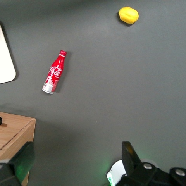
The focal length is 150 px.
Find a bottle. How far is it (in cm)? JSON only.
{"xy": [54, 72], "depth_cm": 60.4}
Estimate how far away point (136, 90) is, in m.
0.659
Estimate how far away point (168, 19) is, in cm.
60.5
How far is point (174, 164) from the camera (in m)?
0.725
